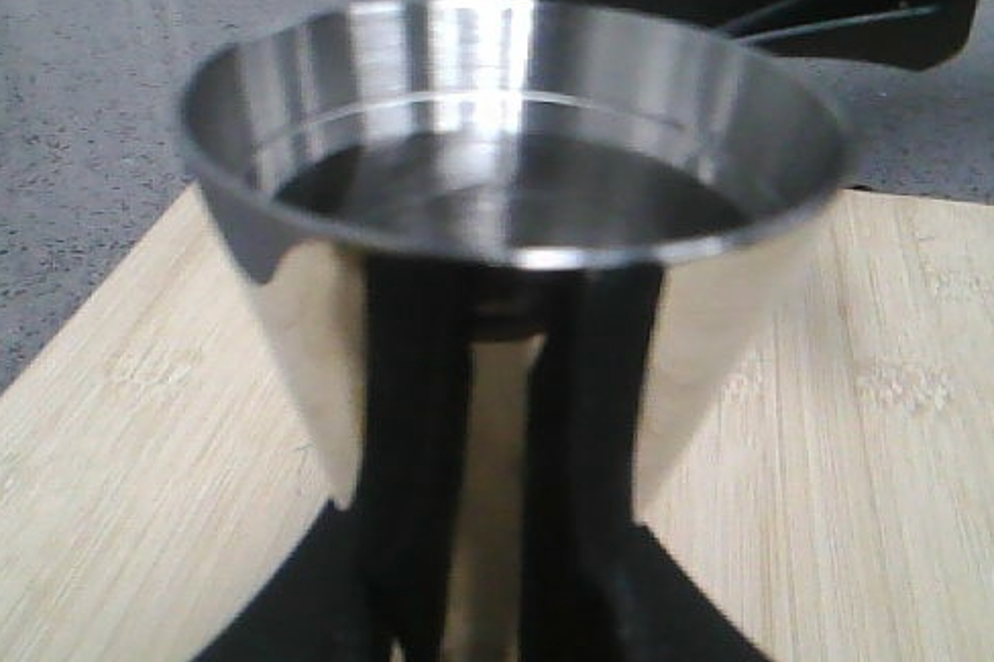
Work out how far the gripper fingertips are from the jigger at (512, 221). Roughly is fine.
0.04m
